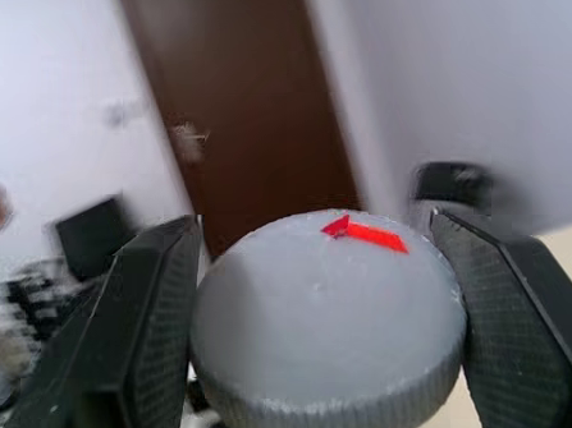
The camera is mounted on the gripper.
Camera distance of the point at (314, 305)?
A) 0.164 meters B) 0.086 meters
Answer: B
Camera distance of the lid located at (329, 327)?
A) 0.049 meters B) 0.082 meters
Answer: B
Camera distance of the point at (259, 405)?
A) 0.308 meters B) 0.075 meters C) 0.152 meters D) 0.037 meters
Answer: B
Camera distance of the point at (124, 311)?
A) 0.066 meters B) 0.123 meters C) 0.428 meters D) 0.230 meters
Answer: A
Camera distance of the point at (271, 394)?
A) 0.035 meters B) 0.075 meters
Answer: B
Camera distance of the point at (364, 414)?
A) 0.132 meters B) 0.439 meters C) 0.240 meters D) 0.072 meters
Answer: D
